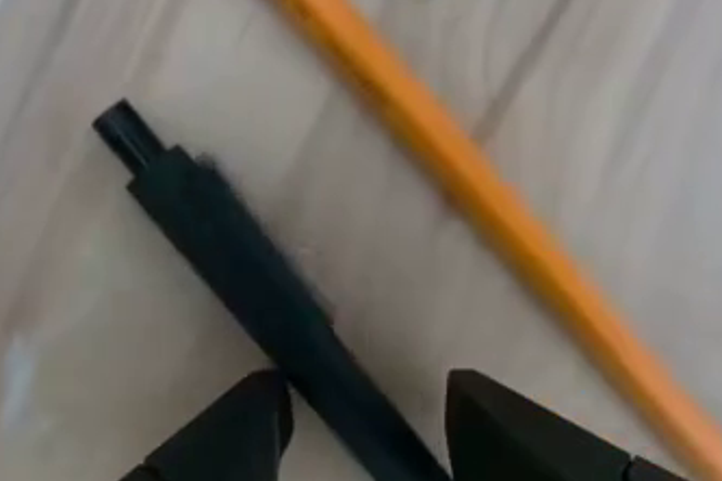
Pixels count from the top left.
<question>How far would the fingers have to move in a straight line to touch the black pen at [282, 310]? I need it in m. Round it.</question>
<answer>0.02 metres</answer>
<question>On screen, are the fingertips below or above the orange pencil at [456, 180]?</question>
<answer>below</answer>
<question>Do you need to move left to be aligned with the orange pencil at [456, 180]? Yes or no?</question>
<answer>no</answer>
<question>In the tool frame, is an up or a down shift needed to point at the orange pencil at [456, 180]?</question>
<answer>up</answer>
